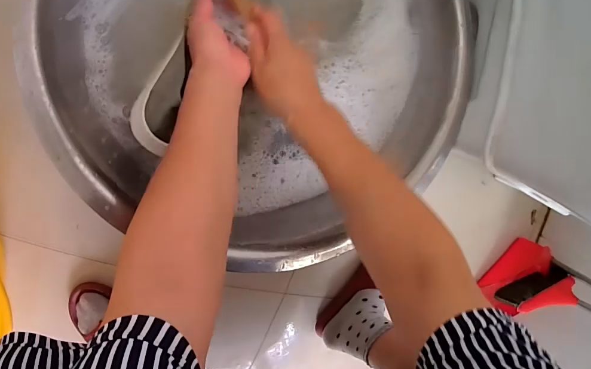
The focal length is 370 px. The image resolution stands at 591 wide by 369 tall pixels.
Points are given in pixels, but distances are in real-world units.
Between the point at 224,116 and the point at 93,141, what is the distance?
152mm

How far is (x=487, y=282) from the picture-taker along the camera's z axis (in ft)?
2.706

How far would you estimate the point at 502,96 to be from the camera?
0.422m

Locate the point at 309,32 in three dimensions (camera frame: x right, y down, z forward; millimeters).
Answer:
(23, -200, 456)

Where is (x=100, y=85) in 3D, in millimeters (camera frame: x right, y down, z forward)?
(-229, -118, 379)

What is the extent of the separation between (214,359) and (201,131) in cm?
48.8

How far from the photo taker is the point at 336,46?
1.561ft

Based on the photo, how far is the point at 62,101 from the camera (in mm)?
309

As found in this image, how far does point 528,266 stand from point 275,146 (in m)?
0.778

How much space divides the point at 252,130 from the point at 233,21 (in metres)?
0.145

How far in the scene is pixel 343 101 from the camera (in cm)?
49.7

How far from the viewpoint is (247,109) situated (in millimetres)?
468

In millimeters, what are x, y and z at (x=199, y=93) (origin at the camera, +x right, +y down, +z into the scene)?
(-93, -90, 343)

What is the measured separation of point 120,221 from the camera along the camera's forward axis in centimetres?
33.4

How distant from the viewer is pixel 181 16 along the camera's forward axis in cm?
39.4

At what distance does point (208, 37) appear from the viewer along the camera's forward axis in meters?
0.360

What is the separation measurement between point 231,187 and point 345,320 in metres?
0.388
